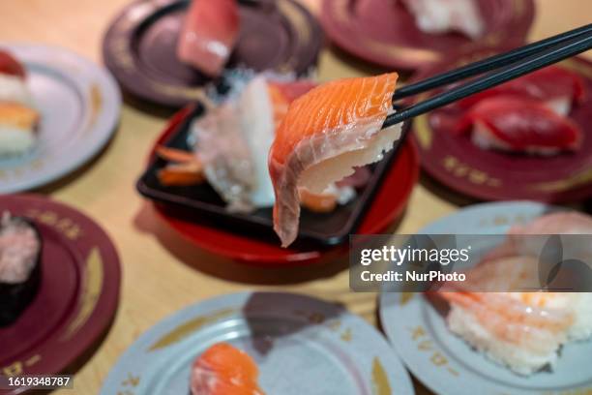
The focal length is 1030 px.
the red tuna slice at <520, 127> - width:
32 mm
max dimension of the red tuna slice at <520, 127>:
73 mm
